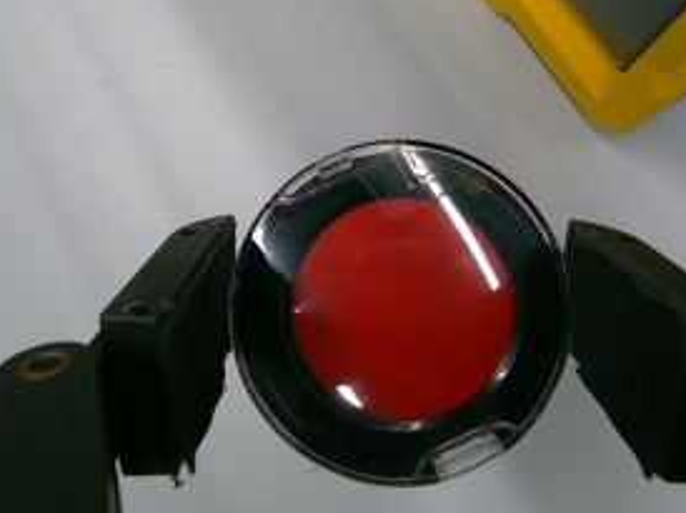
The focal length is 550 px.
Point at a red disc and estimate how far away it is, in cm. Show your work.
Pixel: (401, 319)
Endpoints: (401, 198), (401, 419)
Apparent size = 419 - 198 = 221 px
Actual size ≈ 3.3 cm
Depth = focal length · actual size / apparent size = 550 · 3.3 / 221 = 8.2 cm
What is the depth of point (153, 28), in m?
0.251
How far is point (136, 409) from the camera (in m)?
0.067
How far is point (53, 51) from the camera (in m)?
0.250
